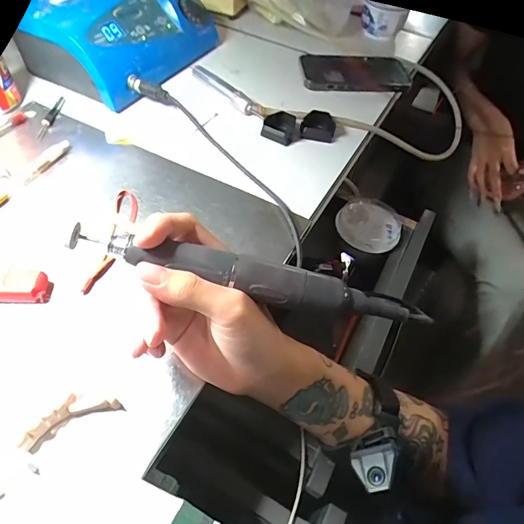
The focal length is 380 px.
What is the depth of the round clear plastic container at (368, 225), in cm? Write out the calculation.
Edges: (335, 225), (402, 226)
Real size parallel to the image plane: about 9.3 cm
Size in pixels = sqrt((402 - 335)^2 + (226 - 225)^2) = 67 px
Distance from the camera = focal length * real size / size in pixels = 380 * 9.3 / 67 = 52.7 cm
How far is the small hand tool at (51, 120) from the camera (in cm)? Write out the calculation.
Edges: (64, 98), (37, 136)
Real size parallel to the image plane: about 5.4 cm
Size in pixels = sqrt((64 - 37)^2 + (136 - 98)^2) = 47 px
Distance from the camera = focal length * real size / size in pixels = 380 * 5.4 / 47 = 43.7 cm
